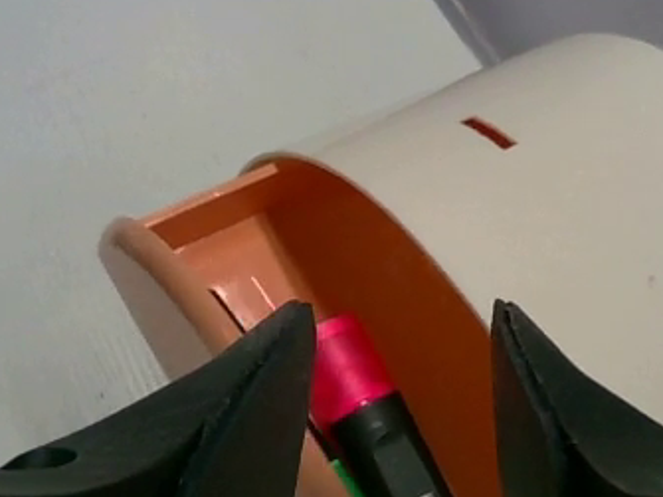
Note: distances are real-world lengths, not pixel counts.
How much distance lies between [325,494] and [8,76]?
0.418 meters

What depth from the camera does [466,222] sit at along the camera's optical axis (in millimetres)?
236

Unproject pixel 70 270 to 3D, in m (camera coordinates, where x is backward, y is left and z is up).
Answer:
(-0.469, 0.149, -0.012)

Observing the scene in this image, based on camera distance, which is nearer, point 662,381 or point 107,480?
point 107,480

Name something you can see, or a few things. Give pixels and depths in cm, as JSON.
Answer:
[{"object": "open orange drawer", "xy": [177, 274], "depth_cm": 22.4}, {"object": "pink highlighter", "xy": [394, 482], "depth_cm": 25.0}]

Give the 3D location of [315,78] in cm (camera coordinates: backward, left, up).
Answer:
(-57.3, 1.0, 12.5)

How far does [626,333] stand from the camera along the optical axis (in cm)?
23.0

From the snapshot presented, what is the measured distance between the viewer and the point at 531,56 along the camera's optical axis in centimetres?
33.6

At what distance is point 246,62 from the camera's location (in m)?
0.565

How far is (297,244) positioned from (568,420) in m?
0.211

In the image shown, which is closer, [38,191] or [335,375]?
[335,375]

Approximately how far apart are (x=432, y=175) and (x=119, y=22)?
381mm

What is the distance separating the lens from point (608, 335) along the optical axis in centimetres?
22.8

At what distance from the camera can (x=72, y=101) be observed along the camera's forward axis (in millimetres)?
521

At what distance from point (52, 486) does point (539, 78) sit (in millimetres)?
273

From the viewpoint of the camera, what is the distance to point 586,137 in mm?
269

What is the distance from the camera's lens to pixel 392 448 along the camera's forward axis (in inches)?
9.95

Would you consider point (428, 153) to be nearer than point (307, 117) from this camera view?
Yes
